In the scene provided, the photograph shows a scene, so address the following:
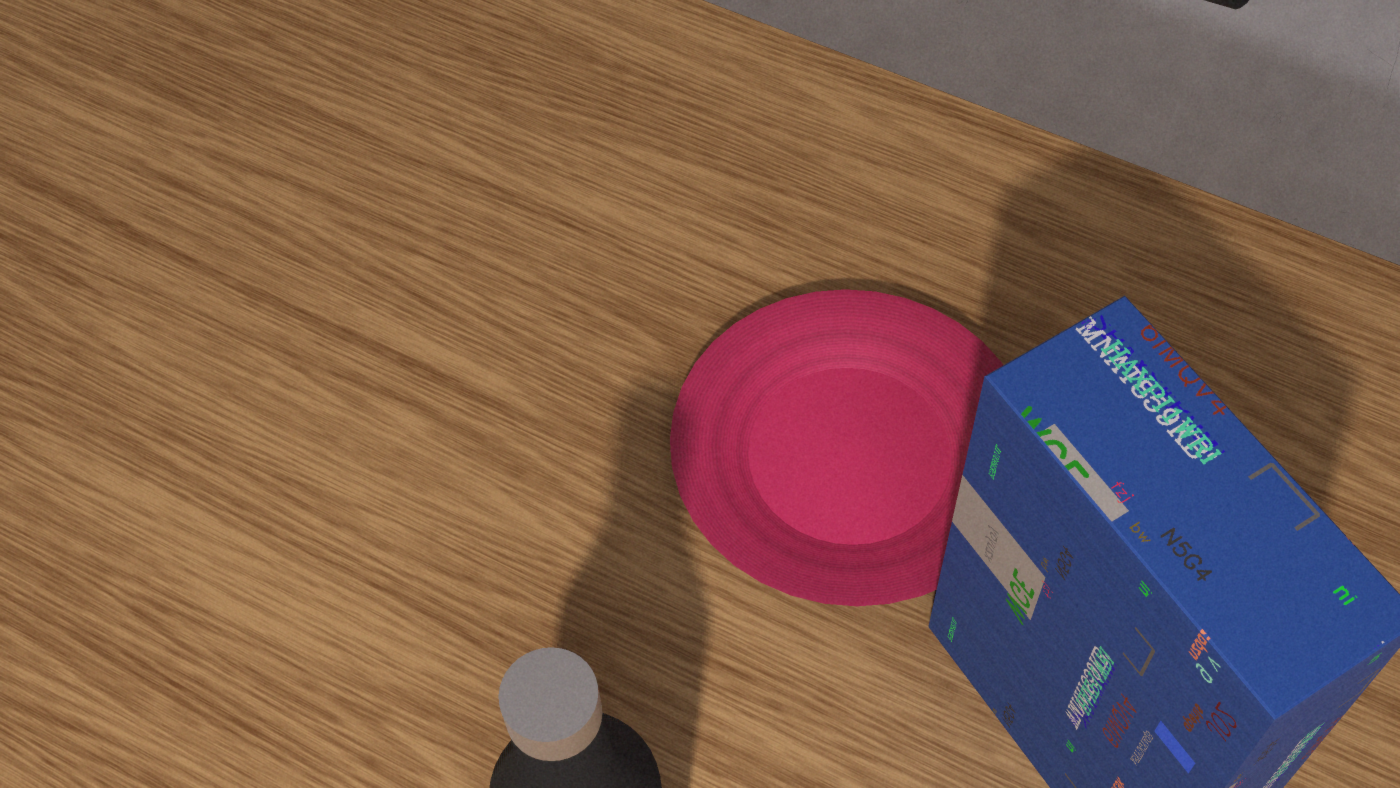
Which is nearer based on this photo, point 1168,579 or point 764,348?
point 1168,579

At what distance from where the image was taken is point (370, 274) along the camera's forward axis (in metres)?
0.88

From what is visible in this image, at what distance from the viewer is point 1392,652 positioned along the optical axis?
1.841ft

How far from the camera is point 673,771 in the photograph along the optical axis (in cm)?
74.6

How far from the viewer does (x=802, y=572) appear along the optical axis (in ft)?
2.55

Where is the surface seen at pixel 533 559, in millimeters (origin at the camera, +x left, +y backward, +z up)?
(77, -800, -76)

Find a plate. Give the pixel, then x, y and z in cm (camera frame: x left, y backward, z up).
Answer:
[831, 443], at (-6.2, -82.3, -2.3)

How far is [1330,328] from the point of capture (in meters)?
0.85

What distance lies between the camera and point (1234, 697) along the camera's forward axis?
0.54m

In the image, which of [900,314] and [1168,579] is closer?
[1168,579]

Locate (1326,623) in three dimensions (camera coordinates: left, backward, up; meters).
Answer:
(-0.196, -0.542, -0.072)

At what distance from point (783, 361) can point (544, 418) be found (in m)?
0.12

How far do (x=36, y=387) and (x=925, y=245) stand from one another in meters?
0.45

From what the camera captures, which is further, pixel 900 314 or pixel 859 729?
pixel 900 314

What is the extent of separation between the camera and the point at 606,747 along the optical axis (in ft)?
1.81

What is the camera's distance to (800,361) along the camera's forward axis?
0.84 metres

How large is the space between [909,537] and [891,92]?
27.0 centimetres

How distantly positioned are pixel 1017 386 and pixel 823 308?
0.27 metres
